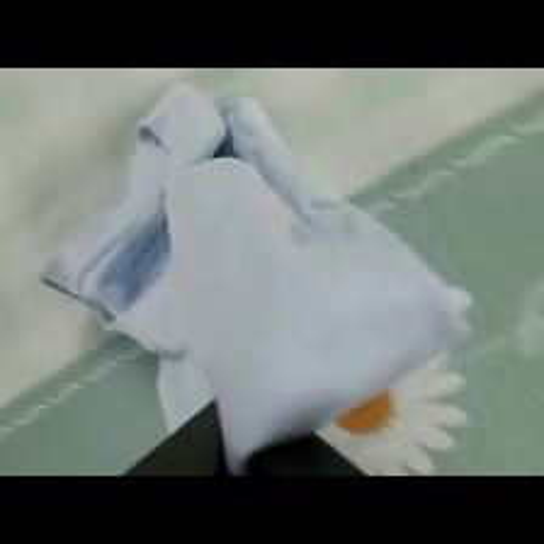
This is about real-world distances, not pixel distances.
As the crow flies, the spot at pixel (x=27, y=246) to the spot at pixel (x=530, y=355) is 359 millimeters.
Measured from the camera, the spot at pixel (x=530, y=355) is 321 millimeters away.
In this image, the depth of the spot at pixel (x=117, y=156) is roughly 412 millimeters.
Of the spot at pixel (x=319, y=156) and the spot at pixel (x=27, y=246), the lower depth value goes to the spot at pixel (x=319, y=156).
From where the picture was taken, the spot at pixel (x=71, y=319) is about 422 millimeters away.
